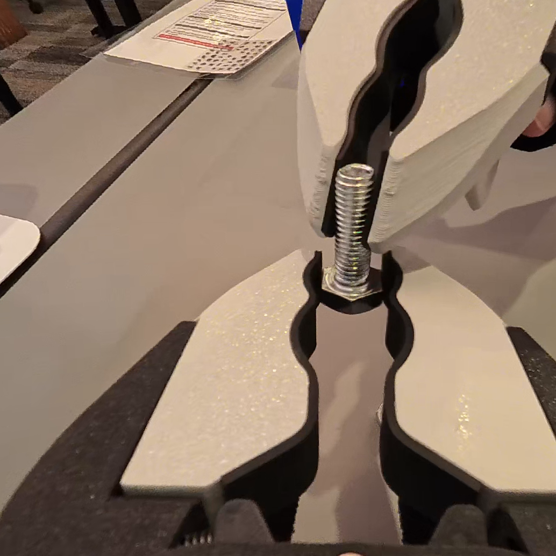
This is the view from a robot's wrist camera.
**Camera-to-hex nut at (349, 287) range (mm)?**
about 110 mm

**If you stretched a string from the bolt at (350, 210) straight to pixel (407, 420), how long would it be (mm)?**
about 50 mm

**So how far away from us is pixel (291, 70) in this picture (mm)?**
about 474 mm

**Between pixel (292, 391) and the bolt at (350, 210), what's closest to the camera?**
pixel (292, 391)

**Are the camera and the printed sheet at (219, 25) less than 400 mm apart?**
nope

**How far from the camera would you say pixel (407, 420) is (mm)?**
about 71 mm

